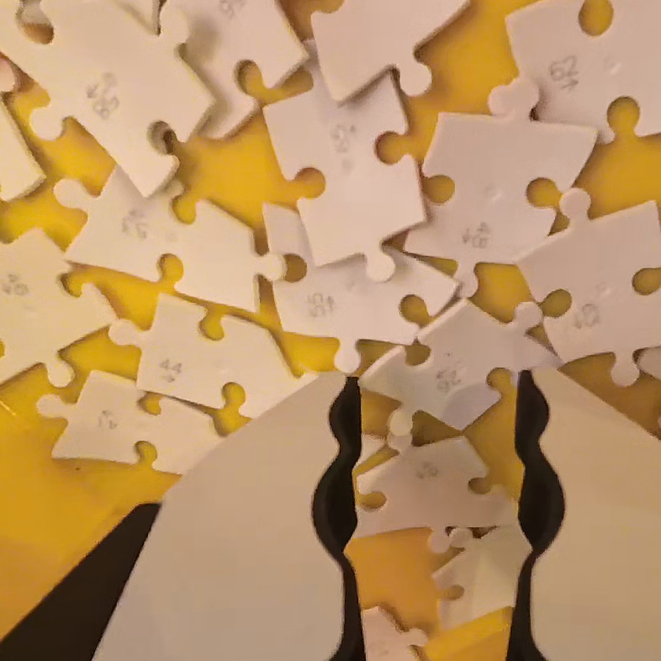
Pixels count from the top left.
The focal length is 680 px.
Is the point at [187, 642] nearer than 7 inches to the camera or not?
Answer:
yes
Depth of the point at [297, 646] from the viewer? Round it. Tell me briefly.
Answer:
The point at [297, 646] is at a depth of 3 inches.
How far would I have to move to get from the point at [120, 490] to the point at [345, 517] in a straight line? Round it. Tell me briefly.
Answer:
As the crow flies, the point at [120, 490] to the point at [345, 517] is 3 inches.
